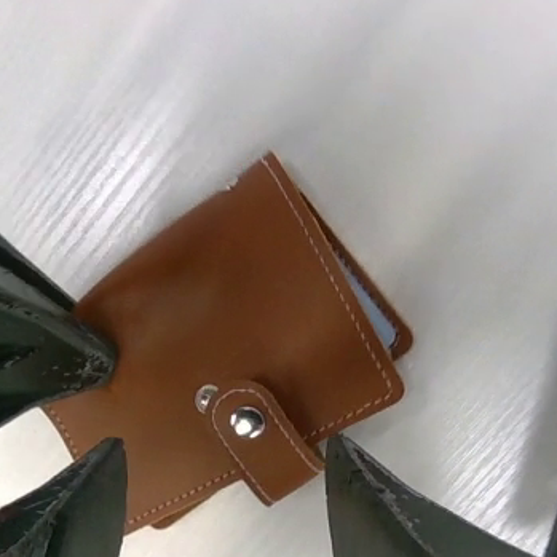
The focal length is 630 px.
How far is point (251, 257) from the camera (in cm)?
18.3
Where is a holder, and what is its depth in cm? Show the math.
Position in the image: (227, 345)
Endpoints: (131, 256), (307, 481)
Size in the image = sqrt((307 - 131)^2 + (481 - 256)^2) = 286 px
Physical size: about 8.7 cm
Depth = focal length * physical size / size in the image = 630 * 8.7 / 286 = 19.2 cm
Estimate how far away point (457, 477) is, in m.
0.186
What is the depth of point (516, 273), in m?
0.178
